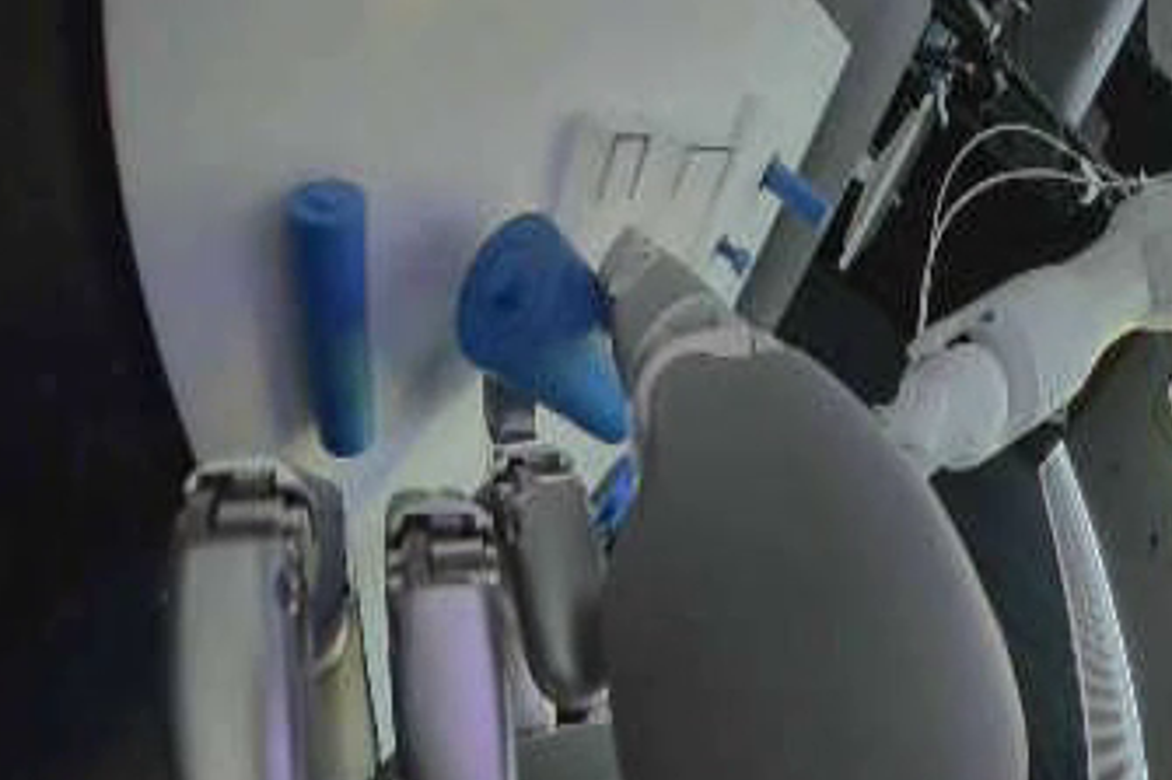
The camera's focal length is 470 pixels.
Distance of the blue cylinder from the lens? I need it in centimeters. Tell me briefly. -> Approximately 7.4 centimetres.
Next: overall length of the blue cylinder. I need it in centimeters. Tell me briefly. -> 4.8 centimetres, roughly.
